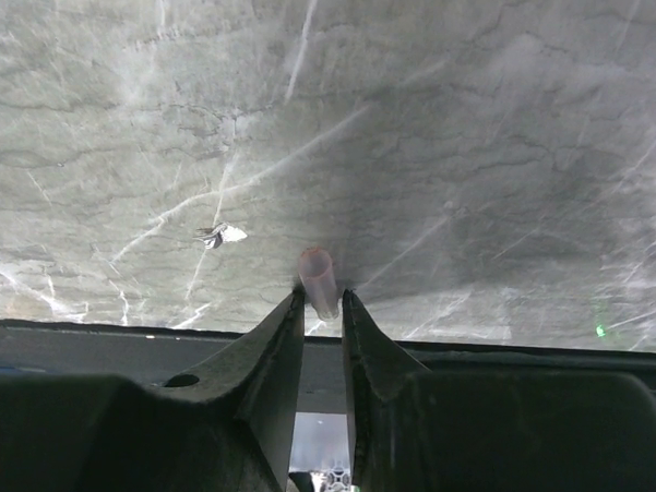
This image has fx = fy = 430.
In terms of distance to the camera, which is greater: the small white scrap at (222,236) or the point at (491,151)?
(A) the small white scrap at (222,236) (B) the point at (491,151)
(A) the small white scrap at (222,236)
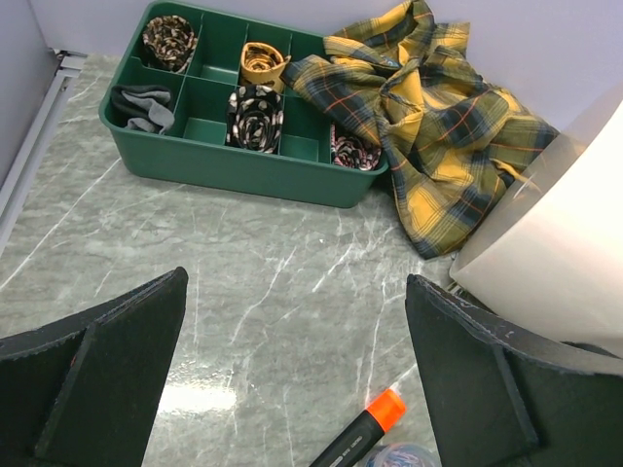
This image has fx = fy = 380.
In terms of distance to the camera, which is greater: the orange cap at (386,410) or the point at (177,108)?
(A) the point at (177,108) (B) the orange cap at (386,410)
(A) the point at (177,108)
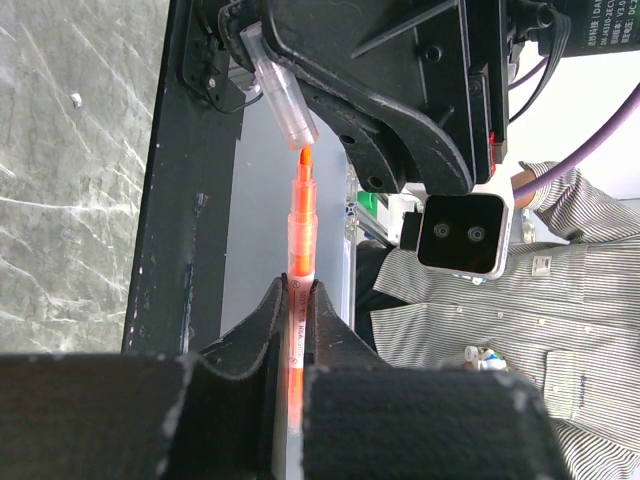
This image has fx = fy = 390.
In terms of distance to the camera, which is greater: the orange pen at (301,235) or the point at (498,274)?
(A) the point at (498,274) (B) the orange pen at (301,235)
(A) the point at (498,274)
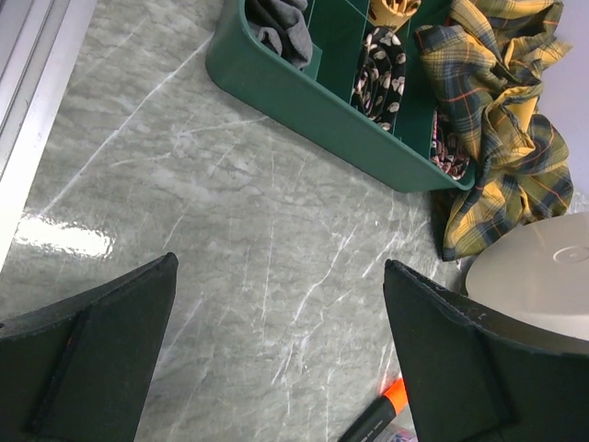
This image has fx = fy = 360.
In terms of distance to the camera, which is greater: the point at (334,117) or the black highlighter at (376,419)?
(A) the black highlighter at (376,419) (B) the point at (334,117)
(A) the black highlighter at (376,419)
